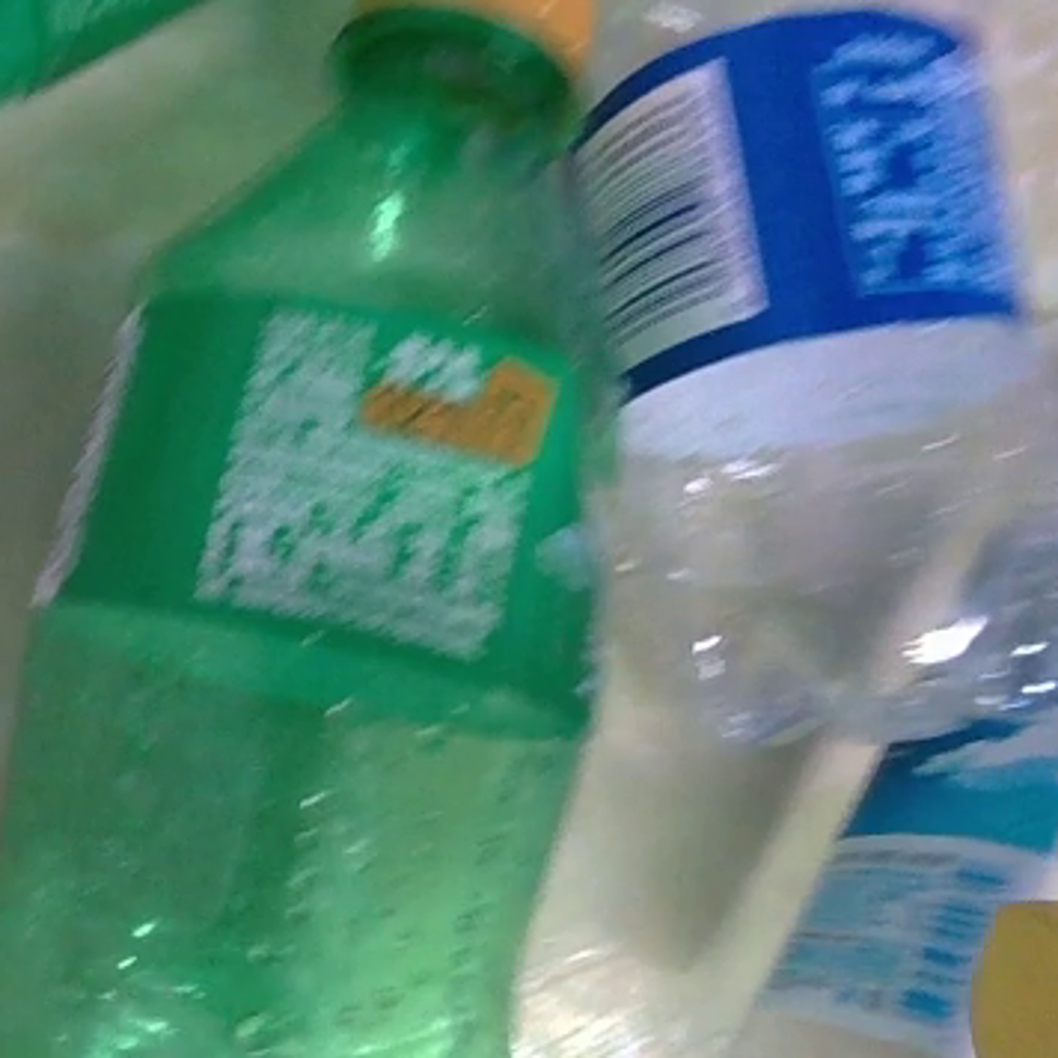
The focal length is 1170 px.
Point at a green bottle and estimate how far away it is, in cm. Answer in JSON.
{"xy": [289, 792], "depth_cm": 10.0}
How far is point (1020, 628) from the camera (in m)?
0.133
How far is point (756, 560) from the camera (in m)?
0.142
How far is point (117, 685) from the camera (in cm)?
10.5
